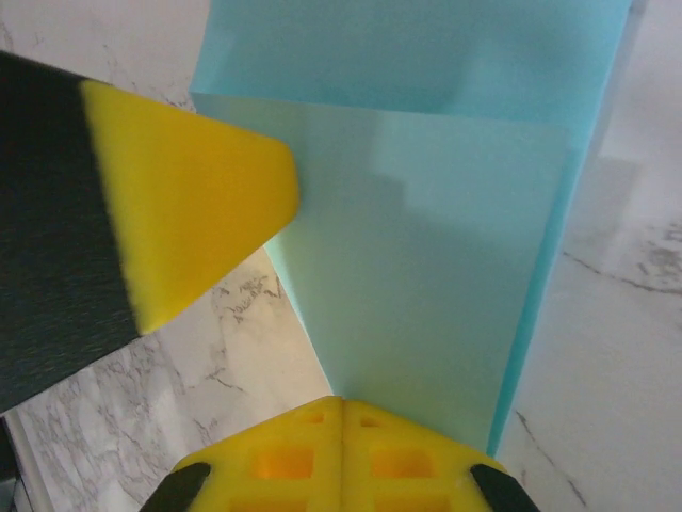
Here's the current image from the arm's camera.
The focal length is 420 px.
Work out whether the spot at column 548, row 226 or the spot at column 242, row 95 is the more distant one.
Between the spot at column 548, row 226 and the spot at column 242, row 95, the one lying at greater depth is the spot at column 242, row 95.
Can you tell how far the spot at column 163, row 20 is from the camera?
By my estimate, the spot at column 163, row 20 is 0.137 m from the camera.
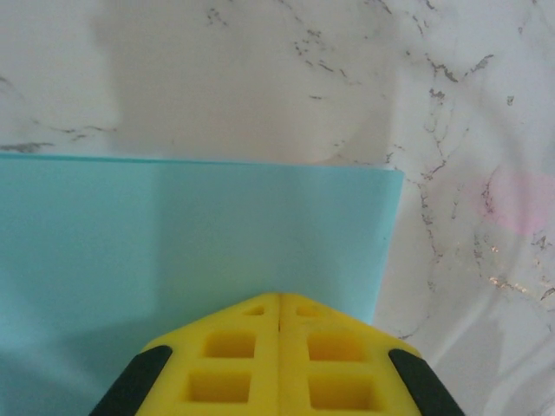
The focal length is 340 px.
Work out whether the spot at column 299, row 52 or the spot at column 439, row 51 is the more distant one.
Between the spot at column 299, row 52 and the spot at column 439, row 51, the one lying at greater depth is the spot at column 439, row 51.
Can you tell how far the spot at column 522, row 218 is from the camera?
By my estimate, the spot at column 522, row 218 is 0.147 m from the camera.
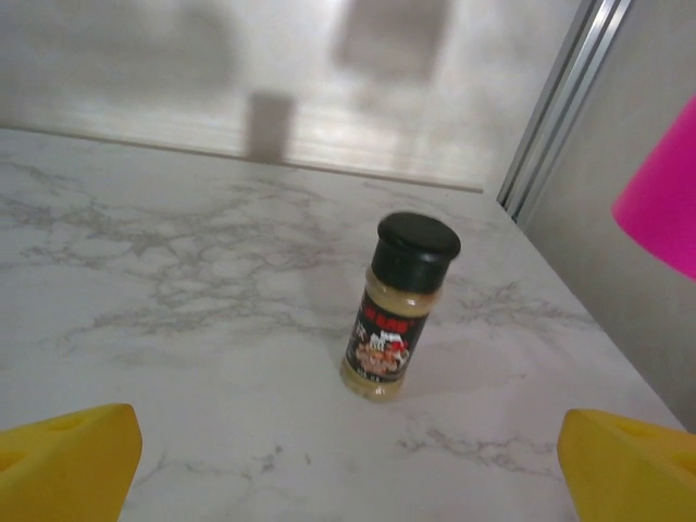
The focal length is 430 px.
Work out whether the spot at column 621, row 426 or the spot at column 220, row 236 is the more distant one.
Between the spot at column 621, row 426 and the spot at column 220, row 236, the one lying at greater depth is the spot at column 220, row 236.
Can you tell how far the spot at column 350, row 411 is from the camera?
By my estimate, the spot at column 350, row 411 is 0.241 m from the camera.
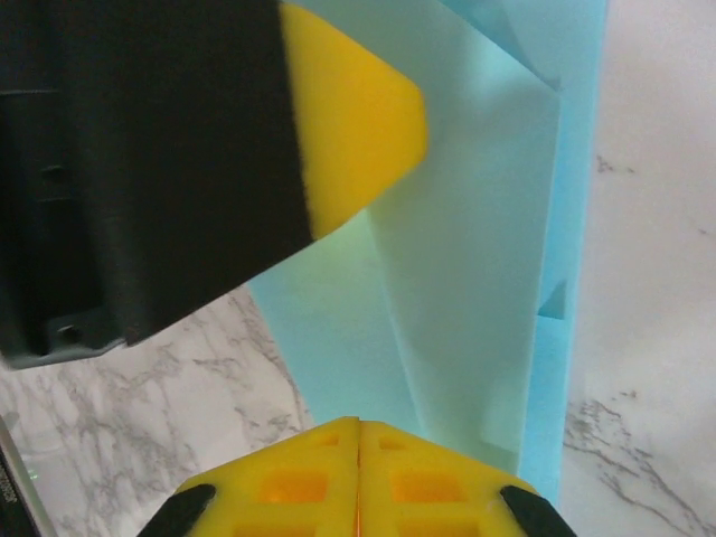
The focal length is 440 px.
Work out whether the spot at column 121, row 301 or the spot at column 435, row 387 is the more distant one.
Between the spot at column 121, row 301 and the spot at column 435, row 387, the one lying at greater depth is the spot at column 435, row 387.
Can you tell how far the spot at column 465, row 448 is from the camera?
By my estimate, the spot at column 465, row 448 is 0.101 m from the camera.
